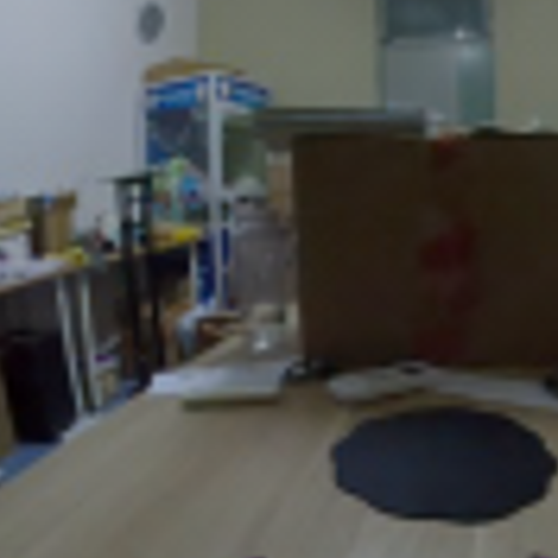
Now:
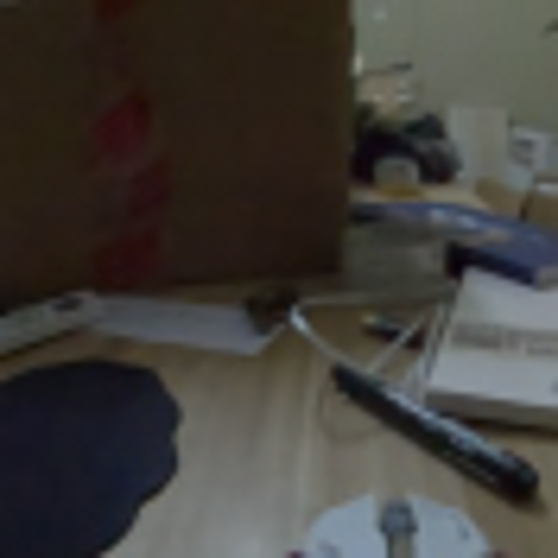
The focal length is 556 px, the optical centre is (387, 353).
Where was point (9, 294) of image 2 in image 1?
[339, 358]
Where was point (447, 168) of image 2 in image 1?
out of view
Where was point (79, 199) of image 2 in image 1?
[410, 295]
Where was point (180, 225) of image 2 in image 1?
[485, 322]
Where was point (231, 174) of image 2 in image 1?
[524, 290]
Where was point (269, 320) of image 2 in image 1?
out of view
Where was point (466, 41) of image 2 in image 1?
out of view
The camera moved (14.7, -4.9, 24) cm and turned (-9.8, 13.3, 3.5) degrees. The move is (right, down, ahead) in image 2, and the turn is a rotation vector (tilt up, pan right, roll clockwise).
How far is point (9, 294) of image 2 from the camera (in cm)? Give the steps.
Same point in image 1: (339, 358)
Lens distortion: too large to triangulate
Estimated depth ≈ 47.9 cm
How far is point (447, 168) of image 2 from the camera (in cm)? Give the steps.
Same point in image 1: out of view, so can't triangulate
Estimated depth ≈ 108.0 cm
